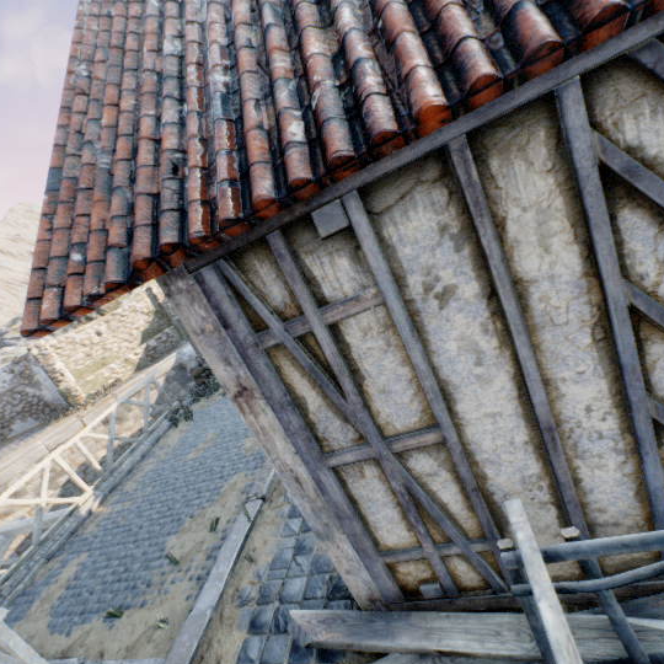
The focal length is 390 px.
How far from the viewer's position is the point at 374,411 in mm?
2239

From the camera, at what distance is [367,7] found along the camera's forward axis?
1.91 m

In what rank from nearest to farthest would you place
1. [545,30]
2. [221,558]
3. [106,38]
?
[545,30]
[106,38]
[221,558]

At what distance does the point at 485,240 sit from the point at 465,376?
2.29 ft

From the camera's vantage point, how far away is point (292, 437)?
7.82ft

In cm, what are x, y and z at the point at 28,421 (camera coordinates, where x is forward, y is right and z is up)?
(1759, -1395, -414)

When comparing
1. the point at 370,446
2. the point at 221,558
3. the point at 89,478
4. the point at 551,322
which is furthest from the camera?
the point at 89,478

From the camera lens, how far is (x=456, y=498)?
2.37m

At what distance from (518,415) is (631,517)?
920 millimetres

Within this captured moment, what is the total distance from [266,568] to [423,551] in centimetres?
203

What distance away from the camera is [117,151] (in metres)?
2.43

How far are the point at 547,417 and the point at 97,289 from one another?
8.03 ft

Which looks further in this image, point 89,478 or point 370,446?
point 89,478

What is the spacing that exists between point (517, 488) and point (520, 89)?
6.51ft

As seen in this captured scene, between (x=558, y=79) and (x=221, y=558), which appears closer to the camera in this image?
(x=558, y=79)

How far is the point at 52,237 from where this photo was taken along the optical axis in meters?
2.58

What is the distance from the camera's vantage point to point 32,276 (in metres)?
2.42

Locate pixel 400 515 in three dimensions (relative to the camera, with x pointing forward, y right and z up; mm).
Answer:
(2510, 445, -1205)

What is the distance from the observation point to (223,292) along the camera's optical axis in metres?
2.09

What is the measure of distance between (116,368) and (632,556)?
19.7 m

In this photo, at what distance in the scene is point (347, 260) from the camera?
1936 mm

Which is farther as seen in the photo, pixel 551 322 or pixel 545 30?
pixel 551 322

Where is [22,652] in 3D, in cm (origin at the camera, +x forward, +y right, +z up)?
(330, -277, -287)
